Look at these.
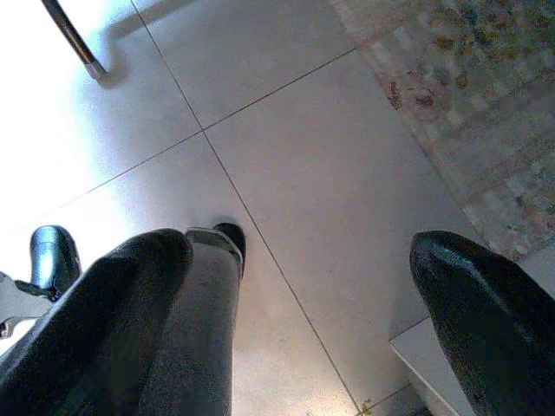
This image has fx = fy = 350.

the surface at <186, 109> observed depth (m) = 0.63
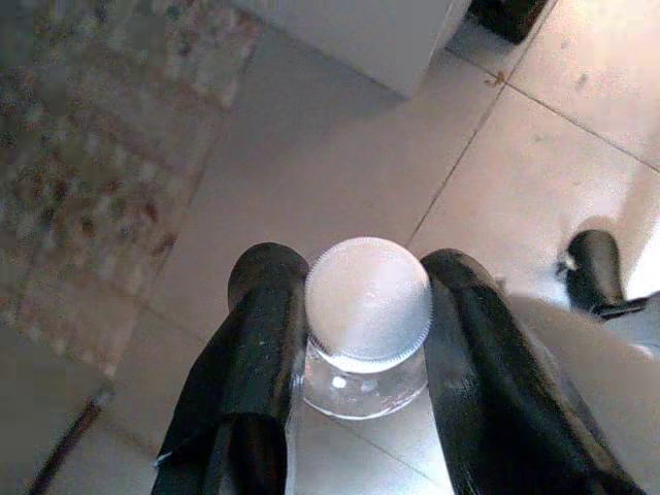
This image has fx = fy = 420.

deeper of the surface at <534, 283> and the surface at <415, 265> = surface at <534, 283>
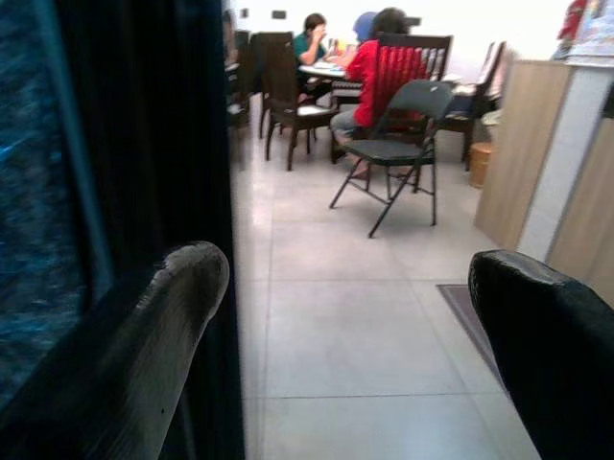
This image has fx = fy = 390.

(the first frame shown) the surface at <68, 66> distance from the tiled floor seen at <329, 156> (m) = 0.50
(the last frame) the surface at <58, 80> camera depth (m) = 0.16
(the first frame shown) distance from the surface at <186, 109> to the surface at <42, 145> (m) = 0.26
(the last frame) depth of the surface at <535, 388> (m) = 0.08
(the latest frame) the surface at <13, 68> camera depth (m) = 0.15
